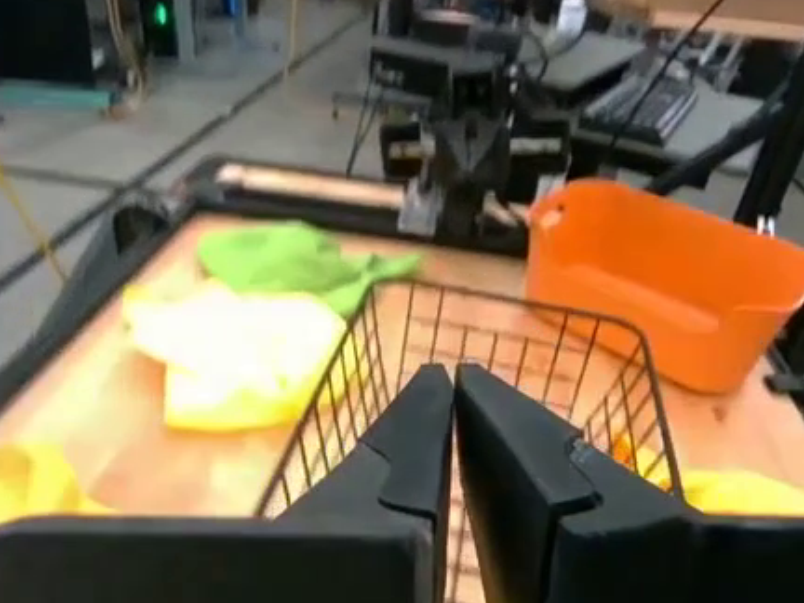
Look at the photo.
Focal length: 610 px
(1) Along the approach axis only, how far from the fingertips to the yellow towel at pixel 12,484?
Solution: approximately 24.3 centimeters
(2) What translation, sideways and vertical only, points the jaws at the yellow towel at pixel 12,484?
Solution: 27.4 centimeters left and 20.4 centimeters down
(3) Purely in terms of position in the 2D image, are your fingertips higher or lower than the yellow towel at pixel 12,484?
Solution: higher
